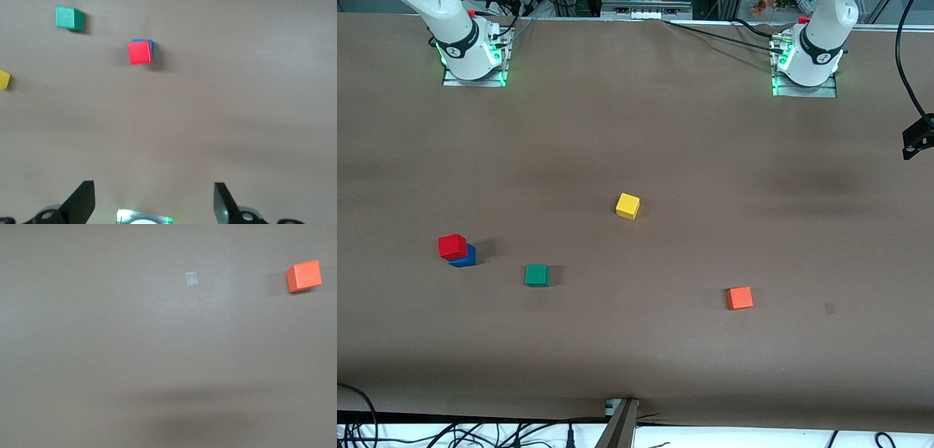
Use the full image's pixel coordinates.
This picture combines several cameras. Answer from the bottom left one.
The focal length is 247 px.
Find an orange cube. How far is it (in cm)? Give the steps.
Position in the image: (303, 276)
Edges: (301, 263), (307, 289)
Span in the image = sqrt((307 - 301)**2 + (289 - 263)**2) = 27 px
Actual span ~ 5.5 cm
Depth = focal length * actual span / span in the image = 247 * 5.5 / 27 = 50.3 cm
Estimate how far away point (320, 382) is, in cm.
57.0
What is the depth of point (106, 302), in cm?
57.2
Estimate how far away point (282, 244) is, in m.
0.537
